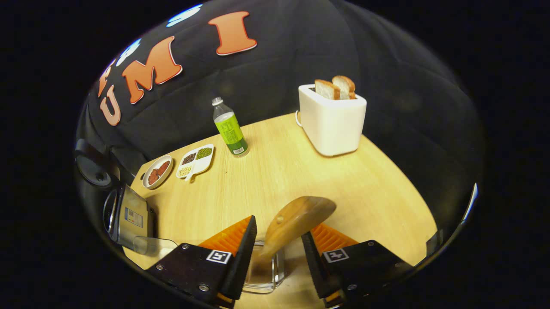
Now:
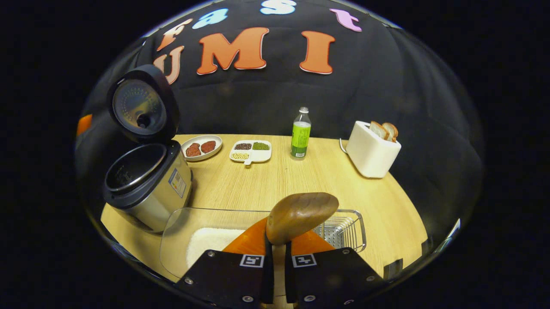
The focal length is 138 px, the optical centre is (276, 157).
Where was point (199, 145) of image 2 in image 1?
[157, 169]
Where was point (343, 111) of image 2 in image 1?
[289, 78]
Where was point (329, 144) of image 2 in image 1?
[283, 122]
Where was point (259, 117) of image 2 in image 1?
[200, 120]
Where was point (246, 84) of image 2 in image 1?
[173, 94]
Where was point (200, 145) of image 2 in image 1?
[157, 170]
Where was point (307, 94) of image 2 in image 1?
[238, 76]
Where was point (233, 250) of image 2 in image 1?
on the gripper
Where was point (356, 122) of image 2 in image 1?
[299, 88]
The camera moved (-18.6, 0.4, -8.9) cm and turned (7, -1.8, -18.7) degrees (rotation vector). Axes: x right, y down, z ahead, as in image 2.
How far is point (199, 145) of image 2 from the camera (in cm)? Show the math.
Same point in image 1: (157, 169)
Lens distortion: too large to triangulate
Estimated depth ≈ 58.1 cm
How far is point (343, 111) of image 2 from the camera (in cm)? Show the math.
Same point in image 1: (289, 78)
Lens distortion: too large to triangulate
Estimated depth ≈ 63.4 cm
